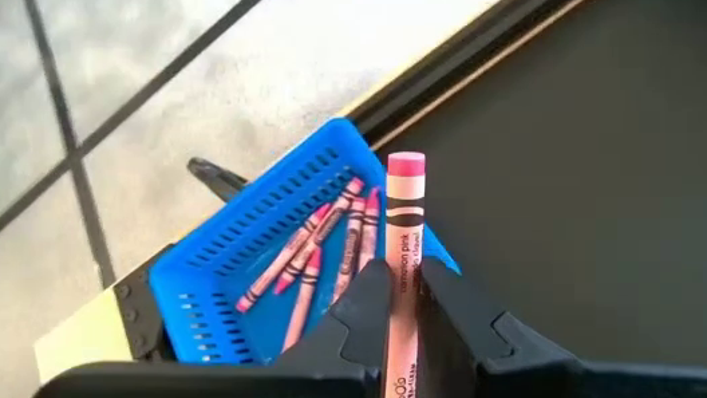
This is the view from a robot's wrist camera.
If you stretched a string from point <536, 97> straight to point <109, 149>, how long would it be?
My estimate is 166.3 cm.
From the camera, how far is point <617, 203>?
I'd say 23.1 cm.
which one closer to camera, point <536, 97> or point <617, 338>?
Looks like point <617, 338>.
Along the camera's optical axis, how much farther is point <189, 71> than point <382, 207>?
Roughly 124.6 cm farther from the camera.
camera to point <109, 149> distance pls
Its depth is about 157.5 cm.
What's the camera depth reading for point <168, 97>?
Looks like 152.7 cm.
